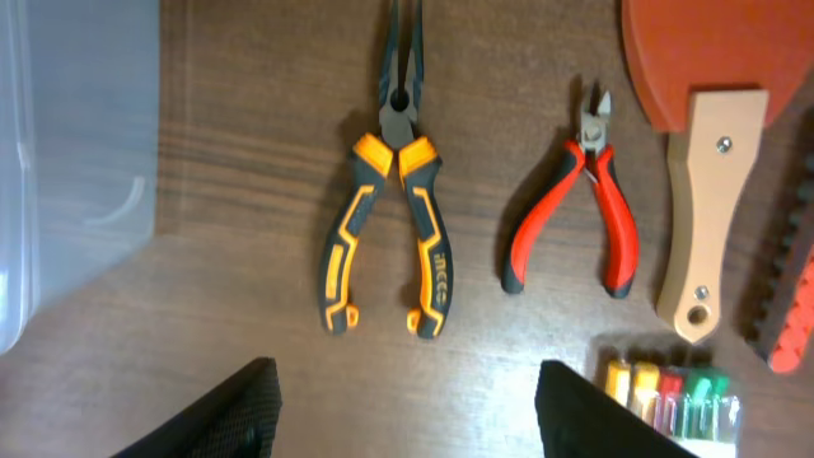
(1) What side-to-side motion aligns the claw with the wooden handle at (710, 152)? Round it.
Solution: 15 cm to the right
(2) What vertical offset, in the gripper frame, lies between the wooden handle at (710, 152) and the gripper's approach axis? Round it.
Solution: 2 cm up
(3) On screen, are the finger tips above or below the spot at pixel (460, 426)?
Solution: Above
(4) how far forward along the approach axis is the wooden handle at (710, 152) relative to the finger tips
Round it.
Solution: Around 12 cm
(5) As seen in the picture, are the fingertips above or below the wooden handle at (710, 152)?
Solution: Below
